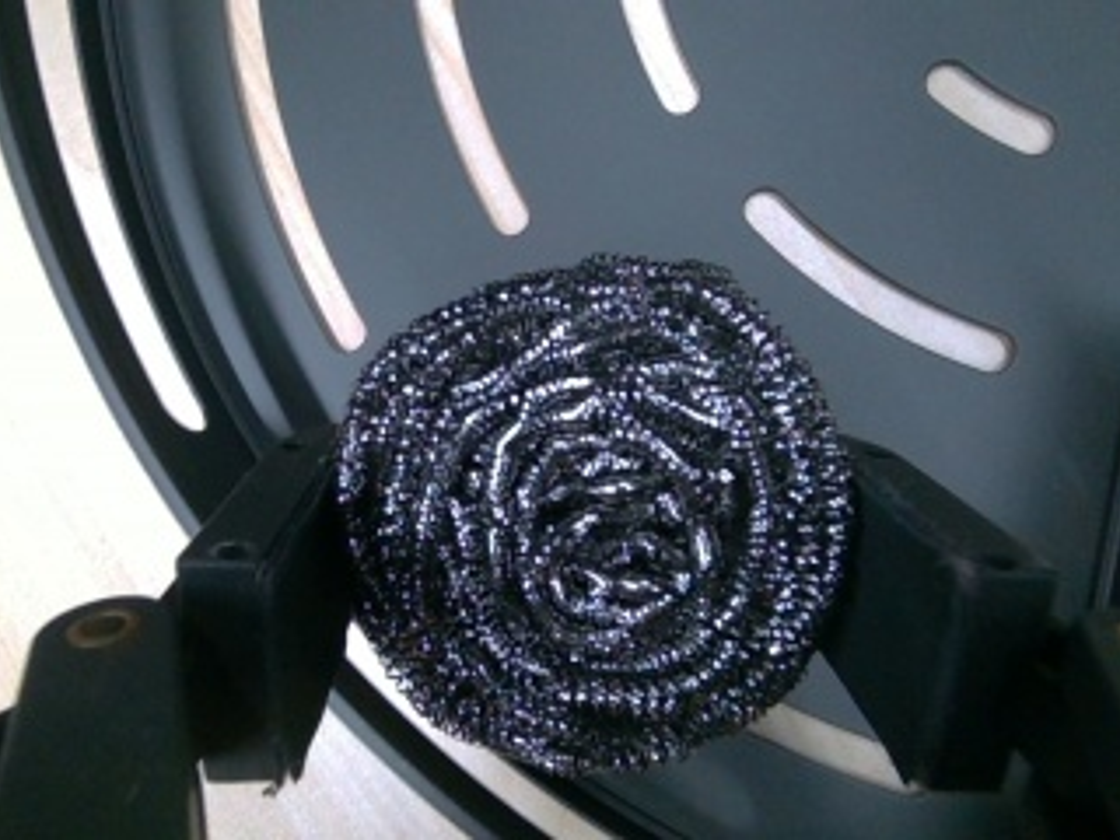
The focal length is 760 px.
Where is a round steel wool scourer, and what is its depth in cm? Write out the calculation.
Position in the image: (596, 463)
Opposite edges: (563, 272), (638, 767)
Apparent size = √((638 - 563)² + (767 - 272)²) = 501 px
True size ≈ 4.7 cm
Depth = focal length × true size / apparent size = 760 × 4.7 / 501 = 7.1 cm
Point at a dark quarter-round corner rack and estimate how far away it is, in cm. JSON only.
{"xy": [1013, 236], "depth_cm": 14.1}
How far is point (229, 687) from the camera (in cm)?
6.7
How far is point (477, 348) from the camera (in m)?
0.069
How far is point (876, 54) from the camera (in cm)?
14.4
